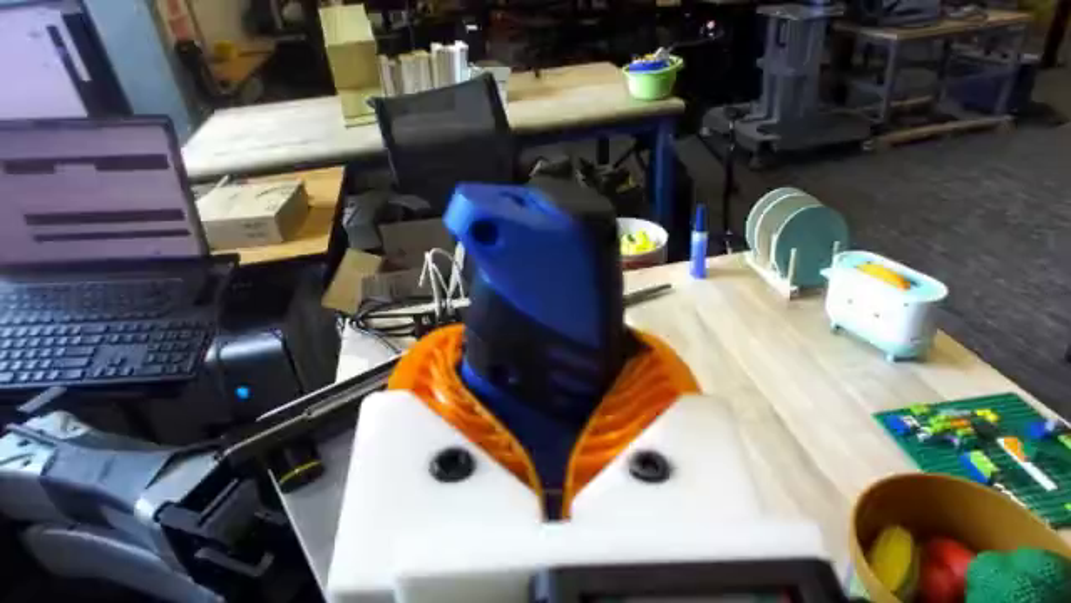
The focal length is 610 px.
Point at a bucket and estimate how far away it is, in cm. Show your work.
Pixel: (648, 82)
Edge pixels: (628, 85), (675, 75)
Size in pixels = √((675 - 628)² + (85 - 75)²) = 48 px
Actual size ≈ 16.2 cm
Depth = focal length × actual size / size in pixels = 610 × 16.2 / 48 = 205.9 cm
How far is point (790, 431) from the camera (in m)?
0.614
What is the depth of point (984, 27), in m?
3.427
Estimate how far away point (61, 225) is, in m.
1.000
